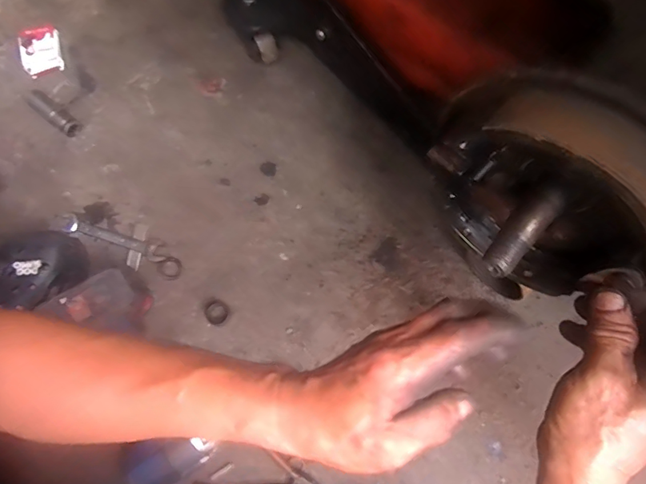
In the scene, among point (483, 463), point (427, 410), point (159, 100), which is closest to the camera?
point (427, 410)

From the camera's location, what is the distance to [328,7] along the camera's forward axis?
54.5 cm

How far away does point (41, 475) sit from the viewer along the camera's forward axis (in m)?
0.519

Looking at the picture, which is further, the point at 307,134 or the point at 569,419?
the point at 307,134

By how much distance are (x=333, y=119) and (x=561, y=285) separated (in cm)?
40.5

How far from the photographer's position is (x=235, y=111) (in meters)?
0.658

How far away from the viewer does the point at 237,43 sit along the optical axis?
2.167ft

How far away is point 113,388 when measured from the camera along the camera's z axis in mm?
284

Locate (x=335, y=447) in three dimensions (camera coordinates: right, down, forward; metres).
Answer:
(0.007, 0.112, 0.249)

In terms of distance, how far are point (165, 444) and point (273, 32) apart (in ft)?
1.745

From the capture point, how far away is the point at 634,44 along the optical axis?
25.5 cm

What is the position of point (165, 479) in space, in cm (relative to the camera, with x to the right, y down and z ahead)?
(-17.2, 25.9, 49.6)

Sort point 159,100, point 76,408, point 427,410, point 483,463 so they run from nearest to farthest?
point 427,410
point 76,408
point 483,463
point 159,100

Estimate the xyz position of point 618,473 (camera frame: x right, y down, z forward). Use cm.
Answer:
(16.8, 13.1, 26.2)

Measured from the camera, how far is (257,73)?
0.655 m

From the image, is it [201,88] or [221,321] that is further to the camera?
[201,88]

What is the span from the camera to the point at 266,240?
2.013 ft

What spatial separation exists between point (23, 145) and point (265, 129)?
32.8 cm

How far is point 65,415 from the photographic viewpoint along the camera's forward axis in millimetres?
290

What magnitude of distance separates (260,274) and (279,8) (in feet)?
1.151

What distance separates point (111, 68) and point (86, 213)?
218mm

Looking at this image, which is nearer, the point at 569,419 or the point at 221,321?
the point at 569,419

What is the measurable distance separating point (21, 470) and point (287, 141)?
51.4 centimetres
